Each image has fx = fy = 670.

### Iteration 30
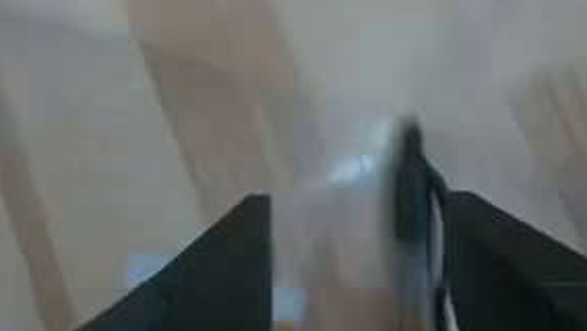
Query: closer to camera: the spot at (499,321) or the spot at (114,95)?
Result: The spot at (499,321).

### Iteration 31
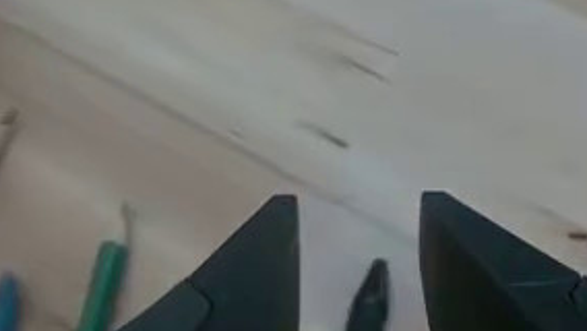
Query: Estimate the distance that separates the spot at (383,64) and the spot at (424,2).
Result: Approximately 2.9 centimeters.
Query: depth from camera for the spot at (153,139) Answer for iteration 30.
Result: Approximately 17.6 centimeters.
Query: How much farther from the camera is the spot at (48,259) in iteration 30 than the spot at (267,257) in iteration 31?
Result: 8.7 centimeters.
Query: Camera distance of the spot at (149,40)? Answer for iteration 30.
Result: Approximately 18.1 centimeters.
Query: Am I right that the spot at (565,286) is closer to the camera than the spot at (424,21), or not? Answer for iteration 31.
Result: Yes.
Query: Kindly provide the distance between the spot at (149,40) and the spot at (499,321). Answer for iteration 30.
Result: Approximately 13.8 centimeters.
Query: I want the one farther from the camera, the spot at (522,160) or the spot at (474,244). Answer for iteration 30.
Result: The spot at (522,160).
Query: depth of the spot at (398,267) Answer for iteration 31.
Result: Approximately 18.7 centimeters.
